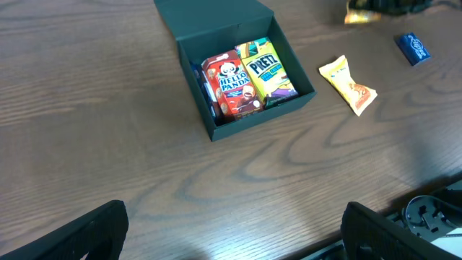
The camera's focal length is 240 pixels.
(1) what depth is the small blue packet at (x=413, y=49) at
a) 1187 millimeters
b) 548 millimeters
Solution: b)
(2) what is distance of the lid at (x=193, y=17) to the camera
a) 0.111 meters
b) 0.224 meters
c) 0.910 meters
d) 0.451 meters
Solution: d)
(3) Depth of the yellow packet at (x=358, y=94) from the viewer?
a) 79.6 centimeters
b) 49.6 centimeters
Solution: b)
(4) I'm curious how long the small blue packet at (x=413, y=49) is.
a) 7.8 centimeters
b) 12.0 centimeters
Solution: a)
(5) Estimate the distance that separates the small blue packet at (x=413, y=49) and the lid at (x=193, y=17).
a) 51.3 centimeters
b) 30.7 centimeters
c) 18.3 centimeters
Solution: a)
